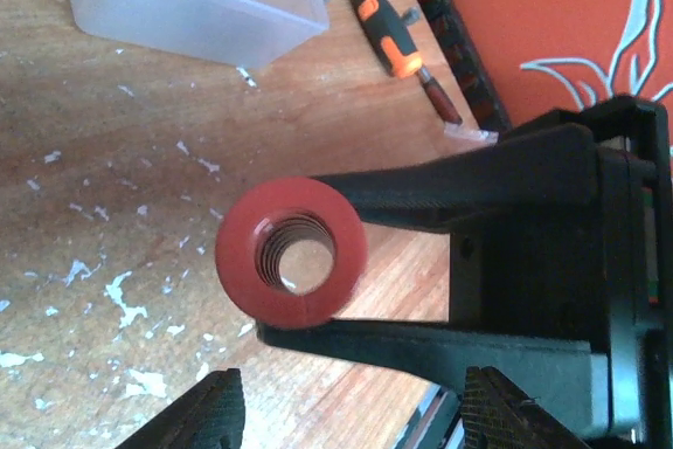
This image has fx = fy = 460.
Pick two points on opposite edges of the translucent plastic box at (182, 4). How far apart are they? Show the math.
Real size ≈ 15.2 cm
Endpoints: (71, 4), (324, 4)
Size in the image = 324 − 71 = 253 px
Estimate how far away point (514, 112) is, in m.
0.69
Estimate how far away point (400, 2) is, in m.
0.58
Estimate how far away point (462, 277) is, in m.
0.16
